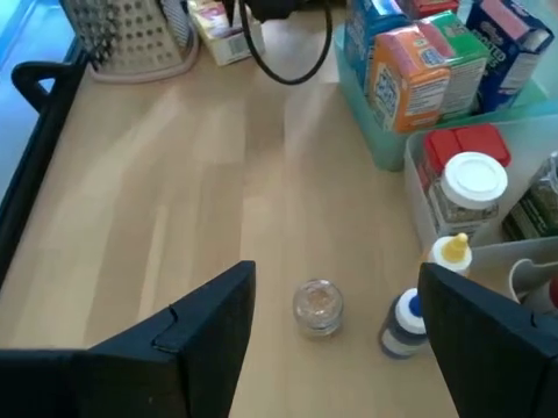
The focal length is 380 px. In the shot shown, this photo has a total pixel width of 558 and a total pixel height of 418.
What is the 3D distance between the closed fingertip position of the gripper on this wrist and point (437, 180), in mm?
225

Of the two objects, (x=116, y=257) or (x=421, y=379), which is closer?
(x=421, y=379)

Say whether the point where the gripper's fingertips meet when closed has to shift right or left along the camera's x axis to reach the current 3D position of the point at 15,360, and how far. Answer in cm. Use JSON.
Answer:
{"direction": "left", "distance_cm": 4.2}

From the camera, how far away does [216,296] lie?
0.08m

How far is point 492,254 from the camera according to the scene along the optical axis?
0.30m

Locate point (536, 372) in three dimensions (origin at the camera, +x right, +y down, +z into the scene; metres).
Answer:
(0.041, 0.026, 0.057)

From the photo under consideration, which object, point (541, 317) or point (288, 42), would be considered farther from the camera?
point (288, 42)

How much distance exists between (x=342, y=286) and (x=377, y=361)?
72 millimetres

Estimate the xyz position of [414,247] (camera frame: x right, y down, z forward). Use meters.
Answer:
(0.133, 0.038, 0.361)

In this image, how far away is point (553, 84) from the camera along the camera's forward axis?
1.402 feet

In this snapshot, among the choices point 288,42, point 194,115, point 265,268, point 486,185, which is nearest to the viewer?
point 486,185

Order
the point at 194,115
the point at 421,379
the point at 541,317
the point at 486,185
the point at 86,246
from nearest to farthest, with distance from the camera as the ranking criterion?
the point at 541,317, the point at 486,185, the point at 421,379, the point at 86,246, the point at 194,115

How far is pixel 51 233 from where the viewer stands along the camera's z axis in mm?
414

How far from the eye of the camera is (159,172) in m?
0.45

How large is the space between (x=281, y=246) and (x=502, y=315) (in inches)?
12.22

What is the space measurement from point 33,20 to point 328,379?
2.84m

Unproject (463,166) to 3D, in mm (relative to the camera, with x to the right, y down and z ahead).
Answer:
(138, -32, 274)

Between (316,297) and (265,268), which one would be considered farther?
(265,268)

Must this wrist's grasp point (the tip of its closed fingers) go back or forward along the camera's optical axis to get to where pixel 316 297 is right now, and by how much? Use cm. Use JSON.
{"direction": "forward", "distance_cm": 18.0}

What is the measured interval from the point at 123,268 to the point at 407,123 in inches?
12.23

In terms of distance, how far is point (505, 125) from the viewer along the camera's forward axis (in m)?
0.35

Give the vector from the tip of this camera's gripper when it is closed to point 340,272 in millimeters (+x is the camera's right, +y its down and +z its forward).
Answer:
(42, 40, 247)

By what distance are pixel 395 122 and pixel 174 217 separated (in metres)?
0.25

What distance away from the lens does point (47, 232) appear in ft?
1.36

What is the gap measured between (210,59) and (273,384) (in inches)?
17.26

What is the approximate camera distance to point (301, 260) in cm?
36.7

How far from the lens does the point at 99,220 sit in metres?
0.42
